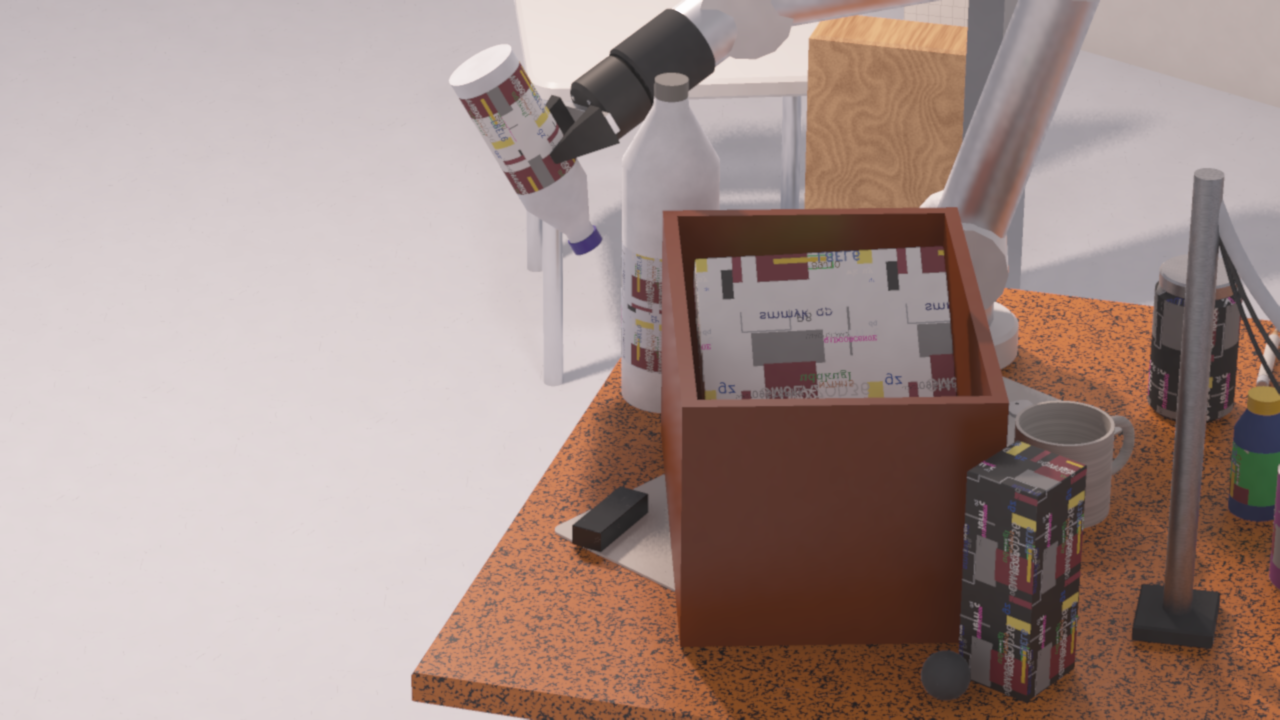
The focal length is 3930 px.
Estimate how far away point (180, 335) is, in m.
5.666
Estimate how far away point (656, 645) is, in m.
3.213
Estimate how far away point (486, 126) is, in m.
3.590
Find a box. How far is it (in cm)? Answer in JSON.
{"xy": [825, 325], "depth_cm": 323.9}
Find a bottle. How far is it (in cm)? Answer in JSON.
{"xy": [526, 143], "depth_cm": 359.2}
